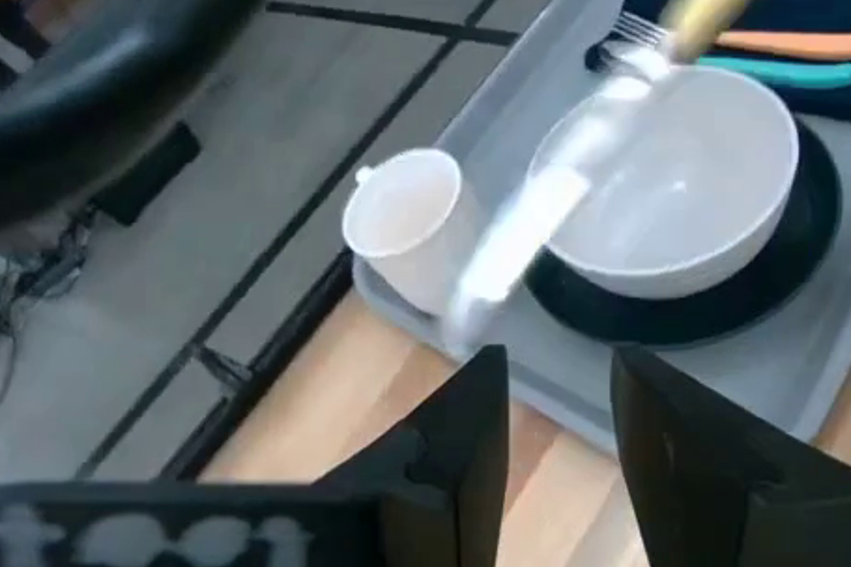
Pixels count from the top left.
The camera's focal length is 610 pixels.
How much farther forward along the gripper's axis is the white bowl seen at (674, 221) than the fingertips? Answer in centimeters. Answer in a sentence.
Counting only the direction the gripper points, the white bowl seen at (674, 221) is ahead of the jaw tips by 28.2 centimeters.
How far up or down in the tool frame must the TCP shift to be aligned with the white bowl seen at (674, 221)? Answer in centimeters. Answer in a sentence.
The up/down move of the end effector in its own frame that lines it up with the white bowl seen at (674, 221) is 5.1 centimeters down.
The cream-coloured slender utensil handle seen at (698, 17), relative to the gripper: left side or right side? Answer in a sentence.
To grasp the cream-coloured slender utensil handle seen at (698, 17), the jaws have to slide right.
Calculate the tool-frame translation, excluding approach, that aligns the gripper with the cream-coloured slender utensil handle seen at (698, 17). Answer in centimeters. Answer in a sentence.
The in-plane displacement from the gripper axis to the cream-coloured slender utensil handle seen at (698, 17) amounts to 4.6 centimeters right and 6.4 centimeters up.
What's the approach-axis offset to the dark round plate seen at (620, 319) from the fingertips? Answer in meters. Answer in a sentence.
The approach-axis offset between the TCP and the dark round plate seen at (620, 319) is 0.238 meters.
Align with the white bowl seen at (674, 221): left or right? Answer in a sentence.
To center on the white bowl seen at (674, 221), the arm must translate right.
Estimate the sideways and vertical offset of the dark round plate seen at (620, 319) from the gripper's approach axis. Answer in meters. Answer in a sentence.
The in-plane displacement from the gripper axis to the dark round plate seen at (620, 319) amounts to 0.056 meters right and 0.100 meters down.
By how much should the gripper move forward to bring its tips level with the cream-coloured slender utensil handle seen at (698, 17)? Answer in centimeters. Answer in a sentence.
Ignoring sideways offset, the cream-coloured slender utensil handle seen at (698, 17) is ahead of the fingertips along the gripper's pointing direction by 9.6 centimeters.
